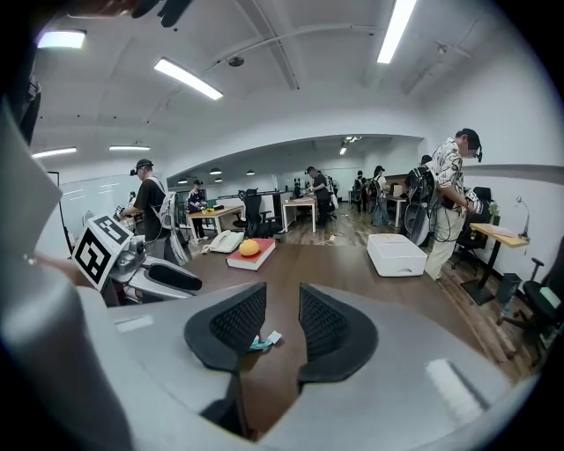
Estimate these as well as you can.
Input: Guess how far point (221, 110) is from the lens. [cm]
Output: 281
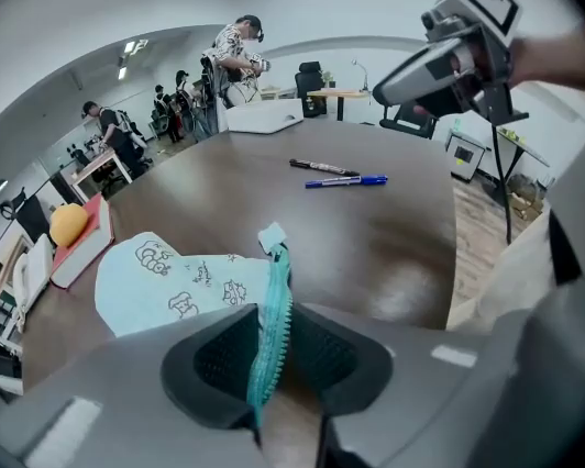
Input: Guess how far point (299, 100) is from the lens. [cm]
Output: 52
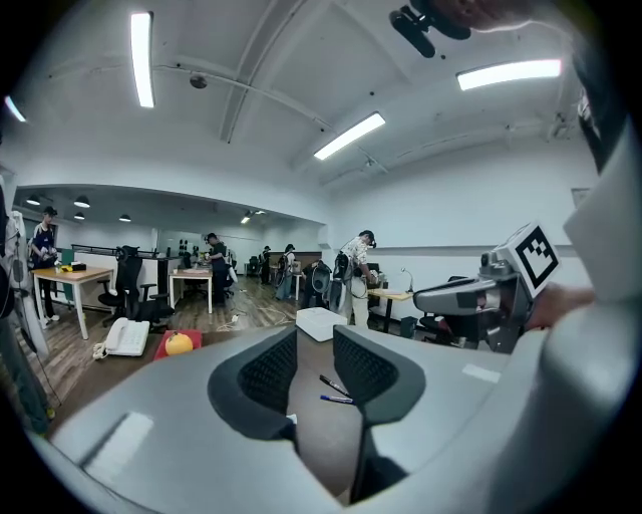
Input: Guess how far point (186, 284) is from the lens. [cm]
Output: 314
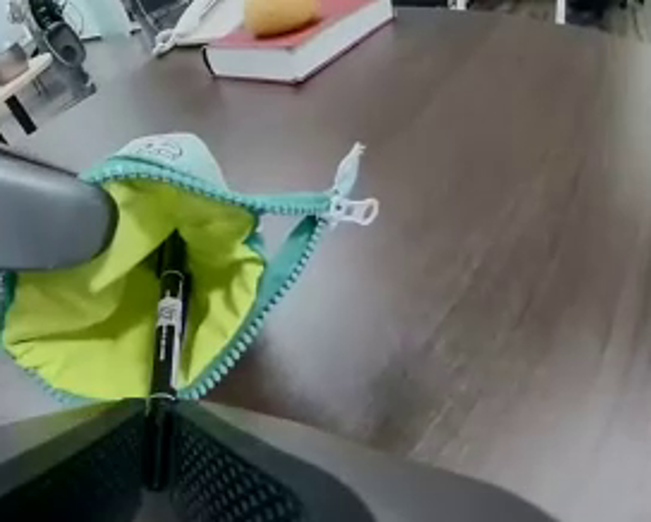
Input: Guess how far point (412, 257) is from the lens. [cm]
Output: 24
